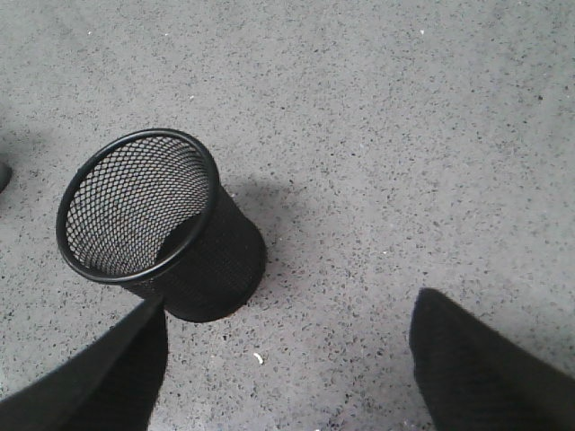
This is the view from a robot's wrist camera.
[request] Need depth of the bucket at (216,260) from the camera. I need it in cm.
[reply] Roughly 23.4 centimeters from the viewpoint.
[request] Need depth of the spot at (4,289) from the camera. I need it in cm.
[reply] Roughly 33.5 centimeters from the viewpoint.
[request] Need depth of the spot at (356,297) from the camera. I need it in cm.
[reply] Roughly 27.1 centimeters from the viewpoint.
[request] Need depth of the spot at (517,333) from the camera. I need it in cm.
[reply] Roughly 24.1 centimeters from the viewpoint.
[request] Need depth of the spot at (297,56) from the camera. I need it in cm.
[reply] Roughly 38.3 centimeters from the viewpoint.
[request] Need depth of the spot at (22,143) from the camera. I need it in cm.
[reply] Roughly 41.0 centimeters from the viewpoint.
